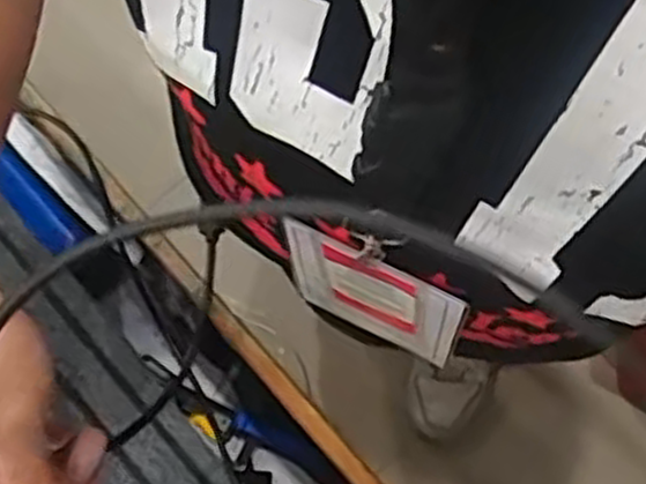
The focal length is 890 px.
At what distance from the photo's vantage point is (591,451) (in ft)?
4.790

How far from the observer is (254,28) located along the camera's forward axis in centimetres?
33.4

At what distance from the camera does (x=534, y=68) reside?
27.2 centimetres

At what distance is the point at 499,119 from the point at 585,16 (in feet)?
0.166

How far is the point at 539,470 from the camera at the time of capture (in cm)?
145.1

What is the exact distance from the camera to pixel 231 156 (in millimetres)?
429

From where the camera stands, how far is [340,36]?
1.050ft

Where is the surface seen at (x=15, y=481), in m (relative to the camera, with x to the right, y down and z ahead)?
(-0.134, 0.106, 0.396)

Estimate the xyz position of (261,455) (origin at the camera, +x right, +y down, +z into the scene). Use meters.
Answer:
(-0.056, 0.206, 0.853)

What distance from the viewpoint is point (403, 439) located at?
4.734 ft

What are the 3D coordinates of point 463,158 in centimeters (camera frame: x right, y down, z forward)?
(5.1, -2.9, 32.0)

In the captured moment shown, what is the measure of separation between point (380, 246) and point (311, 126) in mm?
66

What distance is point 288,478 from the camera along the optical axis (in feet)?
2.777

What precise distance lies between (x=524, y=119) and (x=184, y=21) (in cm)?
14.1

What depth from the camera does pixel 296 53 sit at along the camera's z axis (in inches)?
13.23
